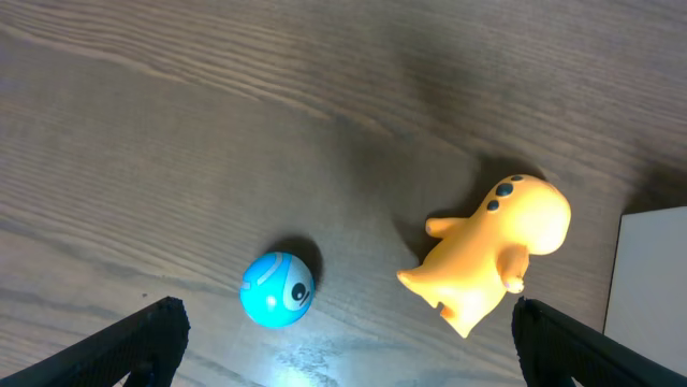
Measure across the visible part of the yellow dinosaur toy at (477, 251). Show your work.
Actual span ≈ 12.8 cm
Endpoints: (431, 304), (541, 180)
Span in pixels = √((541 - 431)² + (304 - 180)²) = 166 px
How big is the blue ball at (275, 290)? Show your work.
Actual span ≈ 5.6 cm
Endpoints: (250, 316), (303, 263)
Span in pixels = √((303 - 250)² + (316 - 263)²) = 75 px
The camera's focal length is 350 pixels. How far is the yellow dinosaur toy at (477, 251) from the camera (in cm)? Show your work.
Distance = focal length × actual span / span in pixels = 350 × 12.8 / 166 = 27.0 cm
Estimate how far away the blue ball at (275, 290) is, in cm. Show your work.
Distance = focal length × actual span / span in pixels = 350 × 5.6 / 75 = 26.1 cm
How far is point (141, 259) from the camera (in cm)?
32.7
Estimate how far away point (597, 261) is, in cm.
31.0
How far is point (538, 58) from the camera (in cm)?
34.6
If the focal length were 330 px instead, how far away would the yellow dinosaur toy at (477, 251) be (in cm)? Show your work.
Distance = focal length × actual span / span in pixels = 330 × 12.8 / 166 = 25.4 cm
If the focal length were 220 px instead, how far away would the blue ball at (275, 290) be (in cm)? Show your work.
Distance = focal length × actual span / span in pixels = 220 × 5.6 / 75 = 16.4 cm
